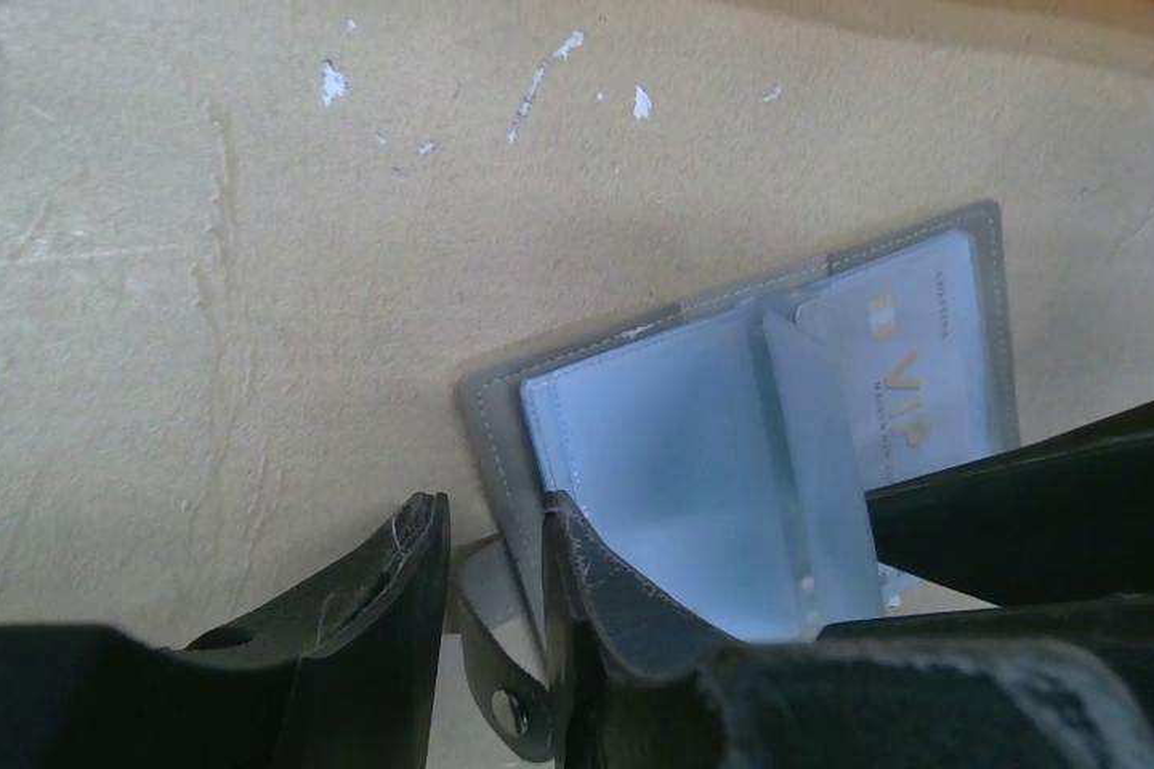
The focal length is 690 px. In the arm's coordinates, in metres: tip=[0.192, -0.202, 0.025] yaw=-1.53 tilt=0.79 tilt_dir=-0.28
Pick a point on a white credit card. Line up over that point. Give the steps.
White credit card: pixel (895, 313)
Going straight down, the gripper lands at: (475, 490)
Error right in the image ~ 0.115 m
Error up in the image ~ 0.043 m
Image right, in the arm's axes = (cos(yaw), sin(yaw)) = (cos(-1.53), sin(-1.53)) = (0.041, -0.999)
Image up, in the arm's axes = (-sin(yaw), cos(yaw)) = (0.999, 0.041)
Move = error right * image right + error up * image up = 0.115 * (0.041, -0.999) + 0.043 * (0.999, 0.041) = (0.048, -0.113) m
Target = tip + move = (0.192, -0.202) + (0.048, -0.113) = (0.240, -0.315) m
Length of the move = sqrt(0.048**2 + (-0.113)**2) = 0.123 m
Lined up already (within 0.02 m)? 0.123 >= 0.02, so no
